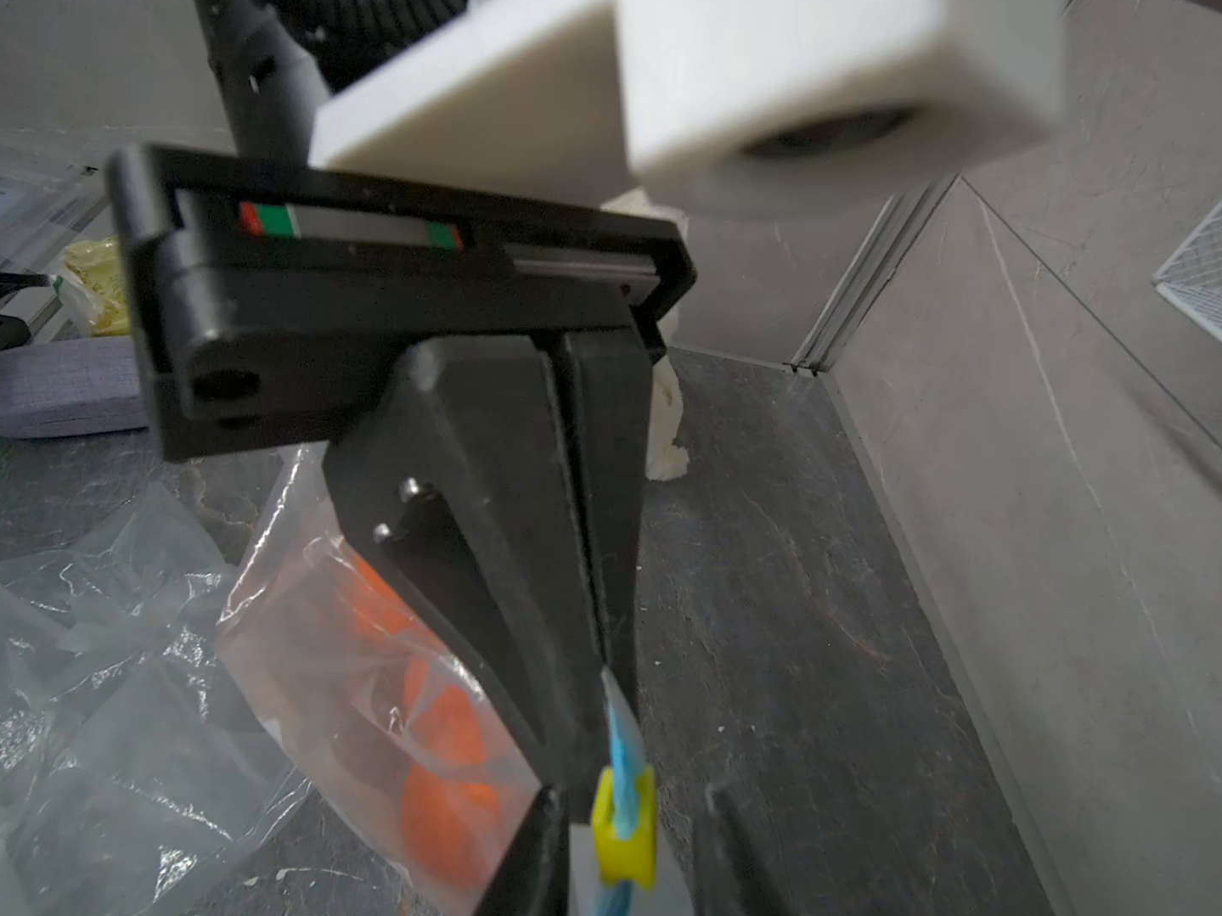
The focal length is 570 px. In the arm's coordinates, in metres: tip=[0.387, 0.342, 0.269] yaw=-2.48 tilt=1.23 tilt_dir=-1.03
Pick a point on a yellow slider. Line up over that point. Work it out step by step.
Yellow slider: pixel (626, 825)
Spot straight below the gripper: (645, 809)
Error right in the image ≈ -0.006 m
Error up in the image ≈ -0.004 m
Image right, in the arm's axes = (cos(yaw), sin(yaw)) = (cos(-2.48), sin(-2.48)) = (-0.789, -0.614)
Image up, in the arm's axes = (-sin(yaw), cos(yaw)) = (0.614, -0.789)
Move = error right · image right + error up · image up = -0.006 · (-0.789, -0.614) + (-0.004) · (0.614, -0.789) = (0.002, 0.007) m
Goal = tip + move = (0.387, 0.342) + (0.002, 0.007) = (0.389, 0.349) m
Distance to move = √(0.002² + 0.007²) = 0.007 m
Lined up already (within 0.02 m)? 0.007 < 0.02, so yes
